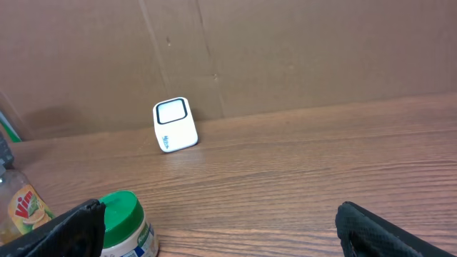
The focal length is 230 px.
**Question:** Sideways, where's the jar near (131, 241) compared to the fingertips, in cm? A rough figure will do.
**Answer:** Roughly 11 cm left for the jar near (131, 241).

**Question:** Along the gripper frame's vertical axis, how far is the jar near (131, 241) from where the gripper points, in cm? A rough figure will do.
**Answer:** It's 15 cm down in the gripper's frame.

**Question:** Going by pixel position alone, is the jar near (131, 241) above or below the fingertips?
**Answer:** In the image, the jar near (131, 241) is below the fingertips.

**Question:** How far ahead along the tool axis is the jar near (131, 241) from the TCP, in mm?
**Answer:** Still 107 mm.

